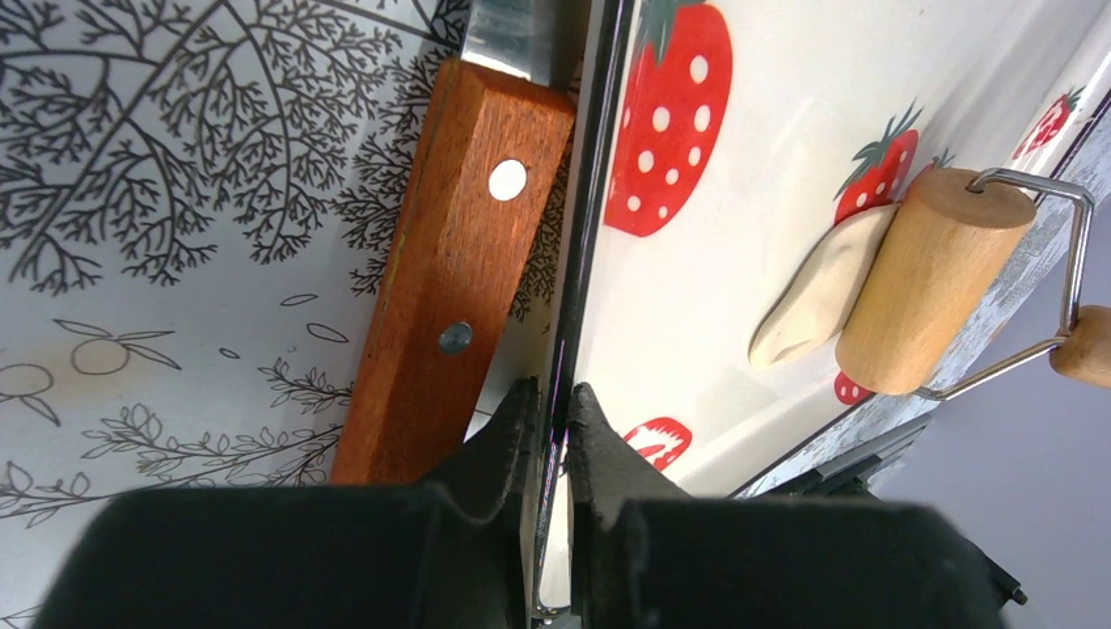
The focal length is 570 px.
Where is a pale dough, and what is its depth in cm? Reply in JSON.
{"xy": [807, 317], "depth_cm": 22.7}
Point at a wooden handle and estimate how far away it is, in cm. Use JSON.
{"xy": [499, 121], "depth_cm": 8.4}
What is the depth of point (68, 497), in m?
0.091
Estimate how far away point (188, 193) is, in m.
0.077
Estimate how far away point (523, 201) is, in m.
0.095
